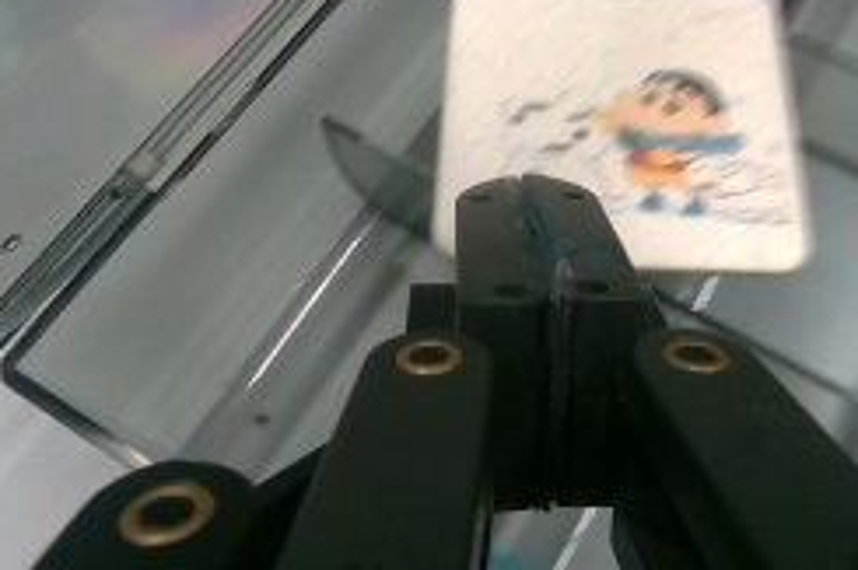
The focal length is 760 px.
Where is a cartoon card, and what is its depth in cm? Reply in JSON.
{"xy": [618, 92], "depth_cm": 12.8}
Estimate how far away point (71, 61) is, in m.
0.169
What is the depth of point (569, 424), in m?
0.084
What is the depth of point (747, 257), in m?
0.115
